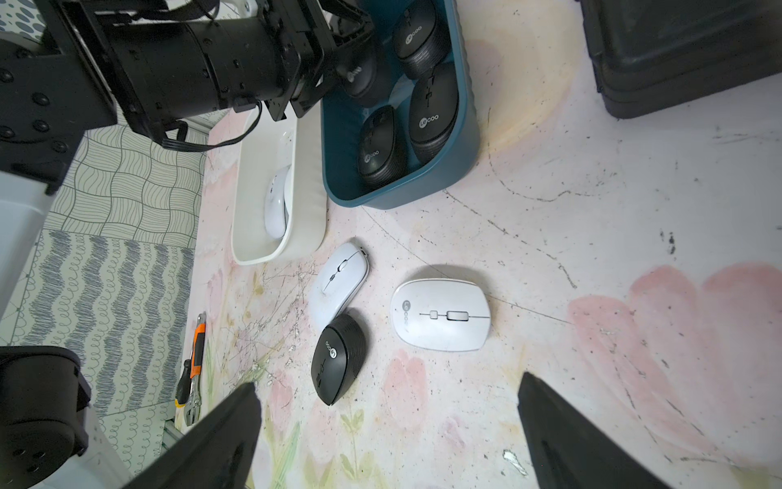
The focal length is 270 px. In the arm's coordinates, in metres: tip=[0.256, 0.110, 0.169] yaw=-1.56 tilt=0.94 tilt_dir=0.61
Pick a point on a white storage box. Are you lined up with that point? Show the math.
White storage box: at (312, 190)
Going straight down, the gripper lands at: (511, 354)
Gap right in the image ≈ -0.218 m
Gap up in the image ≈ 0.177 m
Image right, in the arm's axes = (cos(yaw), sin(yaw)) = (cos(-1.56), sin(-1.56)) = (0.011, -1.000)
Image up, in the arm's axes = (-sin(yaw), cos(yaw)) = (1.000, 0.011)
Move = gap right · image right + gap up · image up = -0.218 · (0.011, -1.000) + 0.177 · (1.000, 0.011) = (0.175, 0.220) m
Goal = tip + move = (0.256, 0.110) + (0.175, 0.220) = (0.431, 0.330) m
Length of the move = √(0.175² + 0.220²) = 0.281 m
Lined up (within 0.02 m)? 0.281 ≥ 0.02, so no
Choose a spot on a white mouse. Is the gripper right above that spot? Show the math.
White mouse: at (277, 202)
Going straight down, the gripper lands at: (511, 354)
Gap right in the image ≈ -0.314 m
Gap up in the image ≈ 0.187 m
Image right, in the arm's axes = (cos(yaw), sin(yaw)) = (cos(-1.56), sin(-1.56)) = (0.011, -1.000)
Image up, in the arm's axes = (-sin(yaw), cos(yaw)) = (1.000, 0.011)
Move = gap right · image right + gap up · image up = -0.314 · (0.011, -1.000) + 0.187 · (1.000, 0.011) = (0.184, 0.316) m
Goal = tip + move = (0.256, 0.110) + (0.184, 0.316) = (0.440, 0.426) m
Length of the move = √(0.184² + 0.316²) = 0.366 m
Lined up (within 0.02 m)? 0.366 ≥ 0.02, so no
